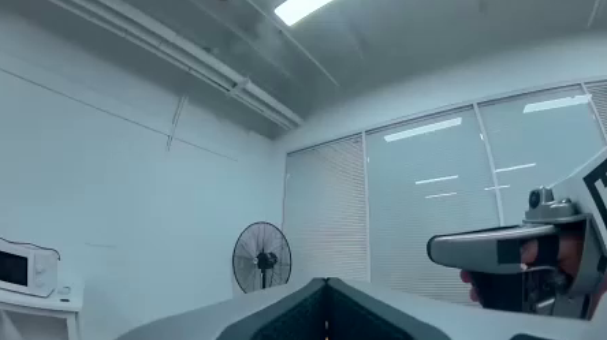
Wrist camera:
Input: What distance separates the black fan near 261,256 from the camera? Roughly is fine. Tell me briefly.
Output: Looks like 81 inches.
